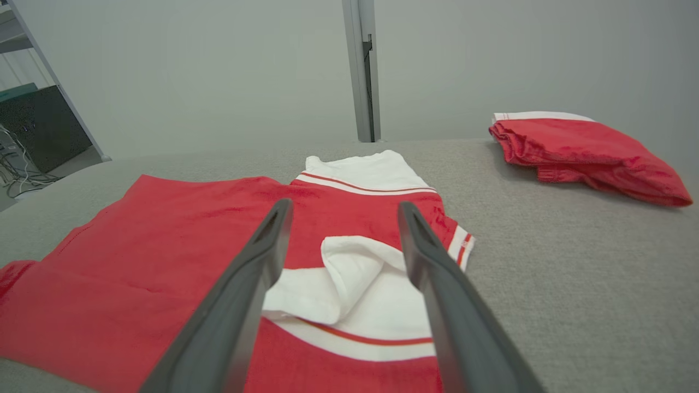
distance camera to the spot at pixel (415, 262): 8.5 cm
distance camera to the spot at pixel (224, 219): 28.5 cm
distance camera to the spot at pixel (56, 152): 176.4 cm
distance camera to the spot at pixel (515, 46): 57.5 cm
